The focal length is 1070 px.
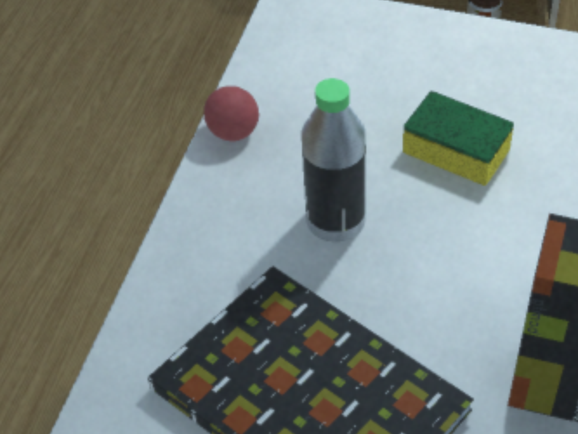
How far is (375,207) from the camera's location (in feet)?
3.540

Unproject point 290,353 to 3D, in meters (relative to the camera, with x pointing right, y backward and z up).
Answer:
(0.001, -0.946, -0.120)

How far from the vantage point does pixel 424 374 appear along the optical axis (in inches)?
36.35

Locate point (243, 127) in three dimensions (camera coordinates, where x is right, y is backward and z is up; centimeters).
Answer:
(-4.5, -111.6, 9.1)

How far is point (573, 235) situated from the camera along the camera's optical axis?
2.632ft

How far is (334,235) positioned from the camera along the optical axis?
1.044 m

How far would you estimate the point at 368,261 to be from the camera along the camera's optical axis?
3.391ft

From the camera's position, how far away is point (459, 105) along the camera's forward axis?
1114mm

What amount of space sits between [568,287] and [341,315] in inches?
10.08

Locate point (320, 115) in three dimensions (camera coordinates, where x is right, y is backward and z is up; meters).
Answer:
(0.028, -0.953, 0.089)

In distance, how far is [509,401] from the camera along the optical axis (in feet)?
2.989

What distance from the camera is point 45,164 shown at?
2.269 metres

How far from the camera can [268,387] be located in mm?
924
